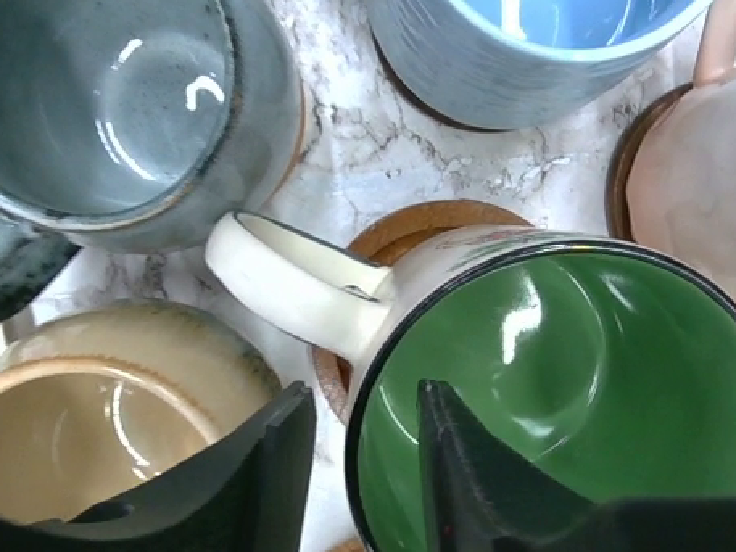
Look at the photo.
**Can you tell if the point at <182, 348> is closer to the camera than the point at <553, 150>? Yes or no?**
Yes.

**is the point at <691, 97> behind the point at <81, 213> depth-wise
Yes or no?**
Yes.

**How far apart are the point at <691, 97> and the point at <667, 107> in real space, point to point in centimeters? Number only.**
3.2

**What depth does the camera see the point at <232, 366> at in centimeters? Number only.**
18.8

**Is the point at <89, 20> less than 9.5 cm out from the lens? Yes or no?**
No.

**Is the point at <667, 107> less than 40 cm out from the lens? Yes or no?**
Yes.

**Kindly provide the distance between the point at <232, 366> and the point at <182, 348>. I need it in centimeters. Number only.**
1.6

